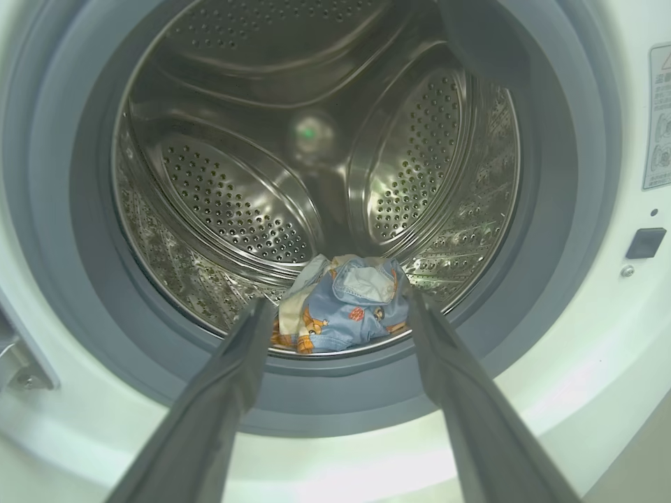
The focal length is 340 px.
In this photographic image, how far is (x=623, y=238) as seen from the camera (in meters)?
0.217

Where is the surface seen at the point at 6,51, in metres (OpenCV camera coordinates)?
(-0.130, -0.079, 0.132)

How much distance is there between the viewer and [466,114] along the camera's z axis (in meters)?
0.512

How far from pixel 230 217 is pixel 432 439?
0.440 metres

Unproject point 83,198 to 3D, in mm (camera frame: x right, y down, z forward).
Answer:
(-133, -28, 184)

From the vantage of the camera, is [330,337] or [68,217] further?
[330,337]

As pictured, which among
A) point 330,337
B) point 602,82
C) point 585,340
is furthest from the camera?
point 330,337

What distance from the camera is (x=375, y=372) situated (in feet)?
1.023

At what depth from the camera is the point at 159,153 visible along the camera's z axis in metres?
0.499

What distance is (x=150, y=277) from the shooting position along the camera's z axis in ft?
0.921

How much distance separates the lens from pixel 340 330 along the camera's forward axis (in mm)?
340

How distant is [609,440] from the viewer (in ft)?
1.041

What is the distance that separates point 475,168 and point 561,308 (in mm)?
339

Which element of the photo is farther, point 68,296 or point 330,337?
point 330,337

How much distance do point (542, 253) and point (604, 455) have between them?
26.2 cm

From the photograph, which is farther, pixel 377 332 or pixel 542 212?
pixel 377 332

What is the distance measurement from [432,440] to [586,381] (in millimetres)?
138

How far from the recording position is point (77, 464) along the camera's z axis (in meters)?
0.245

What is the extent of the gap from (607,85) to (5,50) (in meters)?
0.270

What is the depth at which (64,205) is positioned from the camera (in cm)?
16.6

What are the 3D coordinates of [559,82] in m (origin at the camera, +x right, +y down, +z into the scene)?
(0.110, -0.083, 0.161)

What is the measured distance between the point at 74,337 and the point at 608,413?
412 mm

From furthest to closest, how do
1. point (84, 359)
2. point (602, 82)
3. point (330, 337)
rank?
point (330, 337)
point (84, 359)
point (602, 82)
